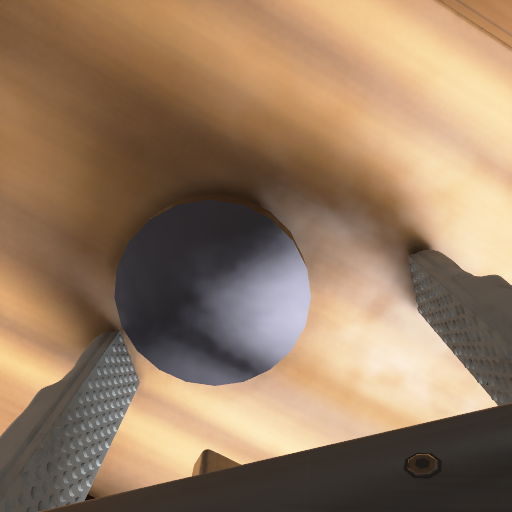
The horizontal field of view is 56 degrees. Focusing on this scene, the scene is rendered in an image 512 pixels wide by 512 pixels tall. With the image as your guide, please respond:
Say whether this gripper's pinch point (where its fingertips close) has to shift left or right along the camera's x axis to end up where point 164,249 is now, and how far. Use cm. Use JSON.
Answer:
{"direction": "left", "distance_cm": 3.5}

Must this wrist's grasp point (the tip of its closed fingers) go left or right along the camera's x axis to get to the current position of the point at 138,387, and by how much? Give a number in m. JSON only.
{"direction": "left", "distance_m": 0.052}

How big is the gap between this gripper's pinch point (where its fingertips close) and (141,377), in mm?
56

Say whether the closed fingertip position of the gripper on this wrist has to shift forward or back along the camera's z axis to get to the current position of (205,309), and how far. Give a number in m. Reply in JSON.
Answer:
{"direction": "back", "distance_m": 0.020}

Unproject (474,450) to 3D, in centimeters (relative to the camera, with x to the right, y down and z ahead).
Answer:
(2.8, 2.5, 6.3)

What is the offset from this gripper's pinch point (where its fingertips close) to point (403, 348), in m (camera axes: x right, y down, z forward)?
(0.052, 0.011, 0.004)

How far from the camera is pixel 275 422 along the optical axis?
19.7 centimetres

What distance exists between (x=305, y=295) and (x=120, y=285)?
64mm

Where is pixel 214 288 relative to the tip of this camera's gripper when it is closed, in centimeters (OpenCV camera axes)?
(-1.9, -1.4, -2.2)

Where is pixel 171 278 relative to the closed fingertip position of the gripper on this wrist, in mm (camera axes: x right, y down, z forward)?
(-33, -17, -21)

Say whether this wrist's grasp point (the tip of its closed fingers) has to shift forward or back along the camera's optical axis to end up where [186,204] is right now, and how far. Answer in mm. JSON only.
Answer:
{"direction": "back", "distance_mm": 25}

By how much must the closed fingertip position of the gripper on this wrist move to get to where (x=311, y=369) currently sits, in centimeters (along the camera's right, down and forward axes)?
(1.7, 2.0, 0.7)

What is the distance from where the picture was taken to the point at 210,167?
0.560 feet

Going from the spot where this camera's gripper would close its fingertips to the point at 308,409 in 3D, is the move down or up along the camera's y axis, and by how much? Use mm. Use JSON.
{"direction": "down", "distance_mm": 37}

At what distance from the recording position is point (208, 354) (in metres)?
0.17

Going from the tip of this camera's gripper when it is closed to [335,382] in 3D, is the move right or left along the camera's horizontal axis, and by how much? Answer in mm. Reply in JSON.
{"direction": "right", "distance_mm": 27}

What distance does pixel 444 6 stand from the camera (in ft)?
0.52

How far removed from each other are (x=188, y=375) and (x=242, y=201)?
6.5 centimetres

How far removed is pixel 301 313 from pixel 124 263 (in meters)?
0.06

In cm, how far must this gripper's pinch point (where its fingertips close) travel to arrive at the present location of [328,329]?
2.3
